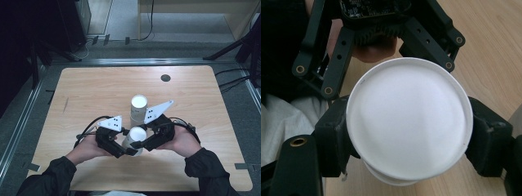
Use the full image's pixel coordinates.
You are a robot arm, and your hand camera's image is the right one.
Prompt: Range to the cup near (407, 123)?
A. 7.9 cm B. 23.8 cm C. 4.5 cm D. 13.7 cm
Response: A

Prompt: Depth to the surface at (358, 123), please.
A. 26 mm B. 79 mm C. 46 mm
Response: B

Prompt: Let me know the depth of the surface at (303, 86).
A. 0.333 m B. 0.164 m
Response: A

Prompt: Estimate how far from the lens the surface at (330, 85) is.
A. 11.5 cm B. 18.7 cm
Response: A

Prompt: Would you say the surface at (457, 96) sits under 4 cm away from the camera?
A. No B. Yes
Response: A

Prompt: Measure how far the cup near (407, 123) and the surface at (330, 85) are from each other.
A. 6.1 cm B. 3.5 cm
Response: A

